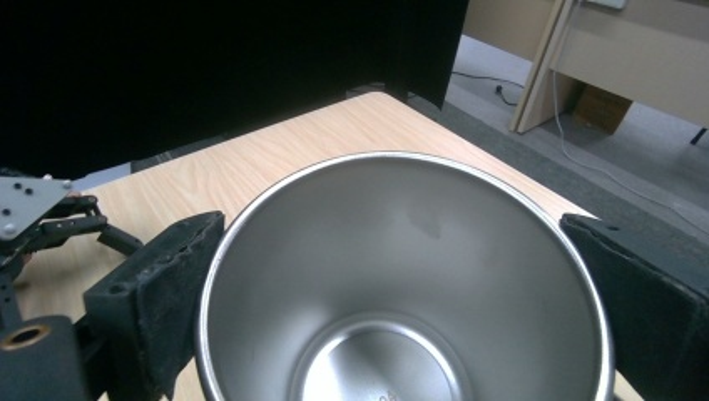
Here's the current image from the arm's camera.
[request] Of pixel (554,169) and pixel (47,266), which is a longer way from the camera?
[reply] Pixel (554,169)
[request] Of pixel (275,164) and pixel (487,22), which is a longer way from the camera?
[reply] Pixel (487,22)
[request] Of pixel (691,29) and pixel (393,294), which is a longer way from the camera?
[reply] Pixel (691,29)
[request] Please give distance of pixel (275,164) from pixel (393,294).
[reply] 15.7 inches
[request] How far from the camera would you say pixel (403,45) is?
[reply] 46.9 inches
